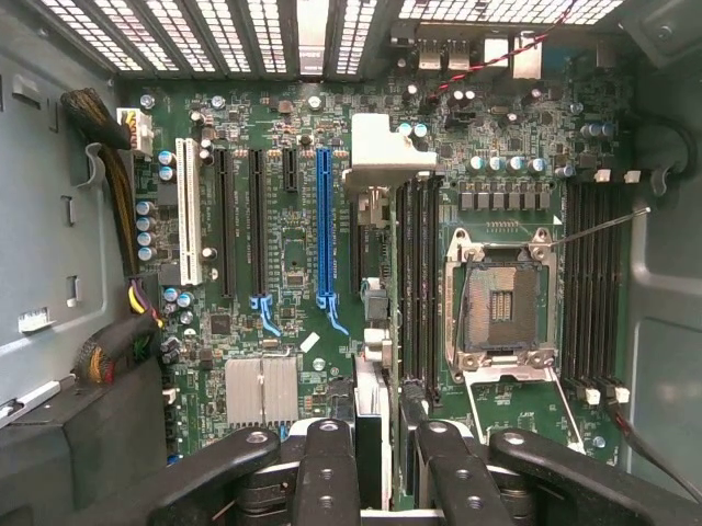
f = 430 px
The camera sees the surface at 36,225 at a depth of 7.1 inches.
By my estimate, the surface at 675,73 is 9.9 inches from the camera.
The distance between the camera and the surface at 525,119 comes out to 11.0 inches.
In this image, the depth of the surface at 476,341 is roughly 11.2 inches.
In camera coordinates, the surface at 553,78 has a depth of 10.9 inches.
